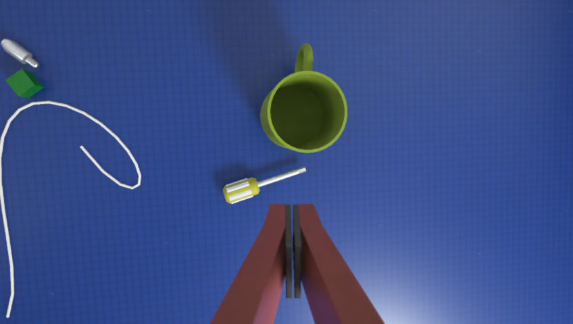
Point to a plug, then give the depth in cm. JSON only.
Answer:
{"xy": [19, 53], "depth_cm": 42.5}

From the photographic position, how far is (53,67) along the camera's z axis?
0.444 meters

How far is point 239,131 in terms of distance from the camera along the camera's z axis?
1.574 ft

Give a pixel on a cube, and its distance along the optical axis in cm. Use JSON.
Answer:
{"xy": [24, 83], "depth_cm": 42.2}

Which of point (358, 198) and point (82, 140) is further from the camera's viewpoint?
point (358, 198)

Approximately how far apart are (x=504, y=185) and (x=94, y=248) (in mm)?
549

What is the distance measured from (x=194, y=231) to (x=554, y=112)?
52.1 cm

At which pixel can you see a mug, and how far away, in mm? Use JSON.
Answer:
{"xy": [304, 109], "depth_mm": 485}

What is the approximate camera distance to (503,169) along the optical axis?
0.534m

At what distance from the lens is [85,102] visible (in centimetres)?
45.2

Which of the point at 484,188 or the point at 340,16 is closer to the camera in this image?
the point at 340,16

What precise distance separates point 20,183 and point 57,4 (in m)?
0.212

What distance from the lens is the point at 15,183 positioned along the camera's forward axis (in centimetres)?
44.8

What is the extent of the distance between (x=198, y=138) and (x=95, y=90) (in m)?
0.132

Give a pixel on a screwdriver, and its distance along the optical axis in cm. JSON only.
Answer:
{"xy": [252, 185], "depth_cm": 46.4}

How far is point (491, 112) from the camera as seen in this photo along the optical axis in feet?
1.724

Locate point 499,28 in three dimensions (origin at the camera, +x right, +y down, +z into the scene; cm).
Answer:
(28.8, -18.1, 51.8)

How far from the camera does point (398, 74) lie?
50.3 centimetres

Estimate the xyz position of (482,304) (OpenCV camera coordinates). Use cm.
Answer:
(27.9, 20.4, 54.6)

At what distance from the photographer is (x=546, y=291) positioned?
55.9 centimetres
